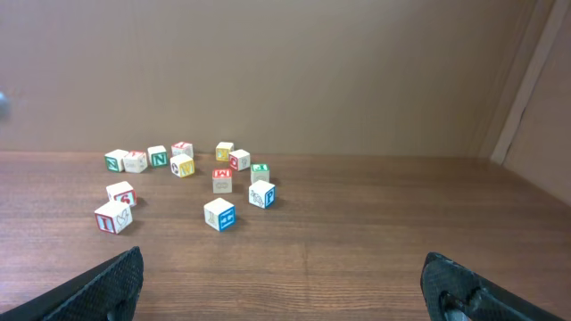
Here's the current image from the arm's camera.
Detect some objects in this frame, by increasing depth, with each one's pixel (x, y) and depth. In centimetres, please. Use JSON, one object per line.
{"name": "alphabet block", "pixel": [112, 217], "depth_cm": 37.0}
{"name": "alphabet block", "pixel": [219, 213], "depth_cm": 38.7}
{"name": "alphabet block", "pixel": [123, 192], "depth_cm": 42.2}
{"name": "alphabet block", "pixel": [261, 193], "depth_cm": 44.3}
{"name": "alphabet block", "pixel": [221, 178], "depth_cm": 47.7}
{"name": "alphabet block", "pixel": [259, 171], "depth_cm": 50.1}
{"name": "alphabet block", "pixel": [182, 165], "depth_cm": 52.3}
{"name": "alphabet block", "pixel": [114, 159], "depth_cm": 52.4}
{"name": "alphabet block", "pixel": [136, 161], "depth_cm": 52.5}
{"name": "alphabet block", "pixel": [239, 160], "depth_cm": 55.1}
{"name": "alphabet block", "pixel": [158, 155], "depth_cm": 55.3}
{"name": "alphabet block", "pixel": [179, 148], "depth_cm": 57.4}
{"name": "alphabet block", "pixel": [223, 150], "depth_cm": 58.6}

